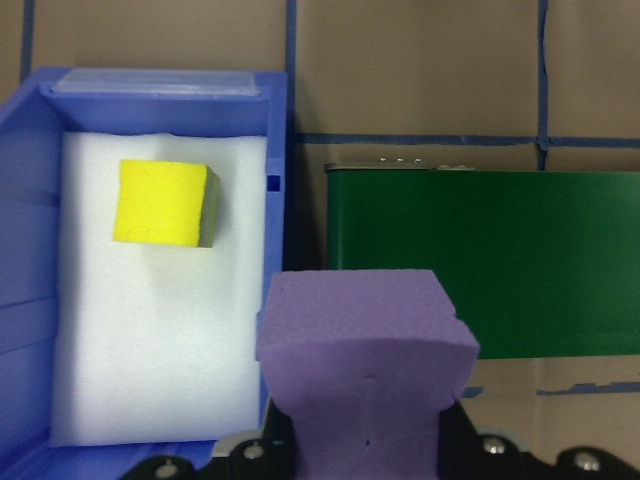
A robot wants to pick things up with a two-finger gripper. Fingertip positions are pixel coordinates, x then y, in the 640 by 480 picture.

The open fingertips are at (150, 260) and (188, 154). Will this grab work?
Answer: Yes

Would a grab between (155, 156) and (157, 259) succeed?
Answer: Yes

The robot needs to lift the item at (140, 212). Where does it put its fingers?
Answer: [[162, 256], [184, 159]]

